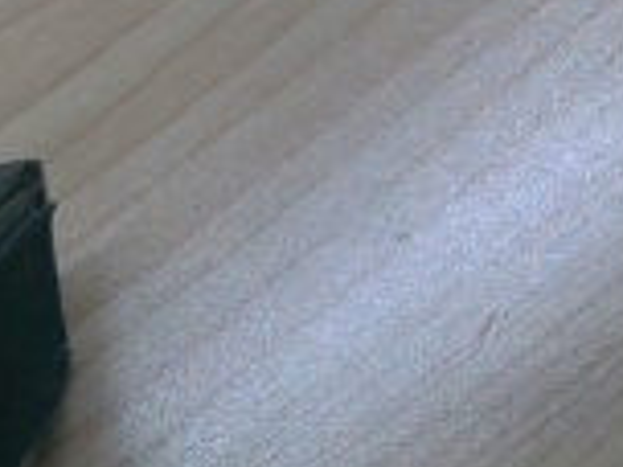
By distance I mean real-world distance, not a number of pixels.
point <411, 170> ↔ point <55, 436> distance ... 5.3 cm
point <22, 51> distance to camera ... 12.2 cm
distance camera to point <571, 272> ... 10.7 cm
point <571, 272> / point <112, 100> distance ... 6.3 cm
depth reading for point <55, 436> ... 10.1 cm
